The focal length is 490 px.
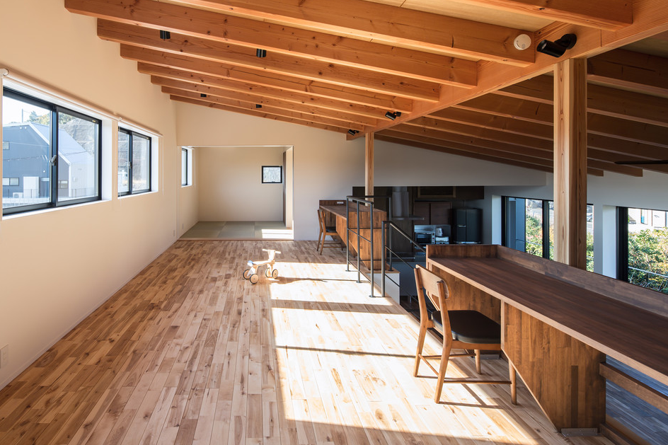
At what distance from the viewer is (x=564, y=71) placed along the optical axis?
10.5 ft

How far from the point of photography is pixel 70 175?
459 centimetres

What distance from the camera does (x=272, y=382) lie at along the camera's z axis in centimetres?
318

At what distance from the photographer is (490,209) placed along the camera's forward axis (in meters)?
12.5

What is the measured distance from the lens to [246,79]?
610cm

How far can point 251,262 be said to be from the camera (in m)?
6.18

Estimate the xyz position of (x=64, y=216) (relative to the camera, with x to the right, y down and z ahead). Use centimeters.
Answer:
(-225, -5, 414)

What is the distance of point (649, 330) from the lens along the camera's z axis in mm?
1960

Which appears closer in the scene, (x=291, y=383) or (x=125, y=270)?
(x=291, y=383)

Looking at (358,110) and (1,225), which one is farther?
(358,110)

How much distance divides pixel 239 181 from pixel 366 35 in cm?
1062

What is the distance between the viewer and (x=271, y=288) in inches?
233

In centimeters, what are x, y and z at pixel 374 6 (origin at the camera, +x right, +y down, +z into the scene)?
(28, -149, 341)

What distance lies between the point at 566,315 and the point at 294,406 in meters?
1.56

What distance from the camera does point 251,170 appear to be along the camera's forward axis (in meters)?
13.7

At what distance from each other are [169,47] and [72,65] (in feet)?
3.49

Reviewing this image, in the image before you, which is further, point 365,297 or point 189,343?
point 365,297

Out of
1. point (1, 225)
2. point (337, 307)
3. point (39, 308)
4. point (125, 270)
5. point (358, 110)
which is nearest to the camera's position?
point (1, 225)

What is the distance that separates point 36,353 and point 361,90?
4.53 m

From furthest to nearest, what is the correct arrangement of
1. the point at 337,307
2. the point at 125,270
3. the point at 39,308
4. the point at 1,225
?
the point at 125,270, the point at 337,307, the point at 39,308, the point at 1,225

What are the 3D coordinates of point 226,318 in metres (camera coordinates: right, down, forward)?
(-1.00, 0.90, 4.63)

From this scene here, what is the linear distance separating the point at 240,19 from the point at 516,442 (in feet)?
12.5

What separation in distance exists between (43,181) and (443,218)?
1024 centimetres
